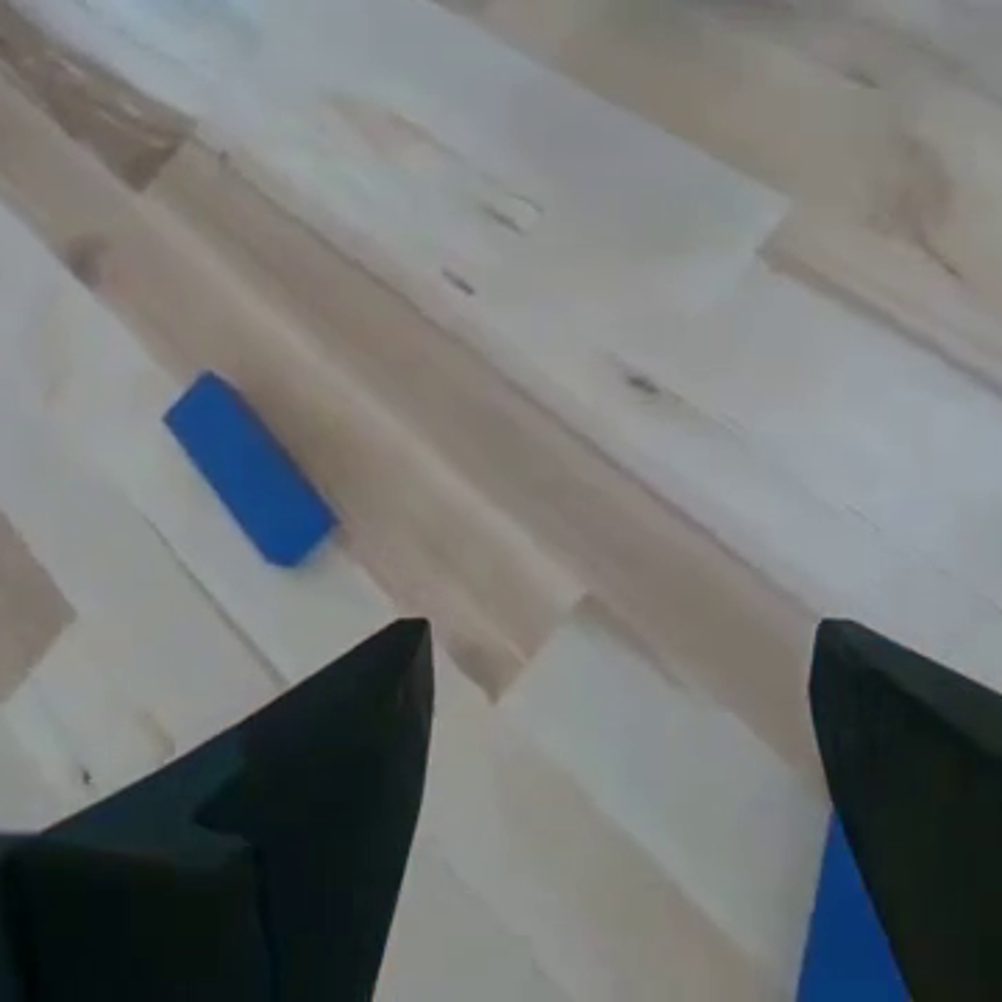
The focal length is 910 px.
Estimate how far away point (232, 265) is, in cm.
35.1
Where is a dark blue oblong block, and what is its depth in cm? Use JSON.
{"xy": [282, 513], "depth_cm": 29.8}
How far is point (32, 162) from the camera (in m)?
0.41
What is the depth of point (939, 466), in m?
0.24
